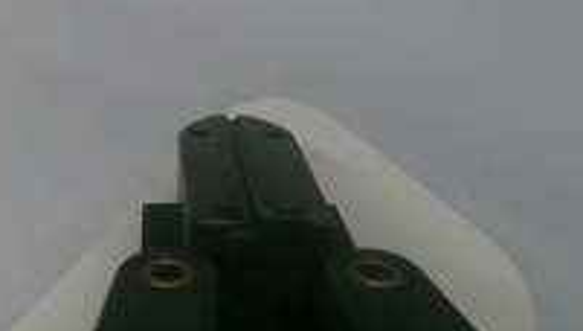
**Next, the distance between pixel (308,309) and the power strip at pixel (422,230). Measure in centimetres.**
4 centimetres.

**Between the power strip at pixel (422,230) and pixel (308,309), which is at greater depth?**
The power strip at pixel (422,230).

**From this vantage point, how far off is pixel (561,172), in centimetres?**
17 centimetres.

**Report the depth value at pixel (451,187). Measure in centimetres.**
16 centimetres.

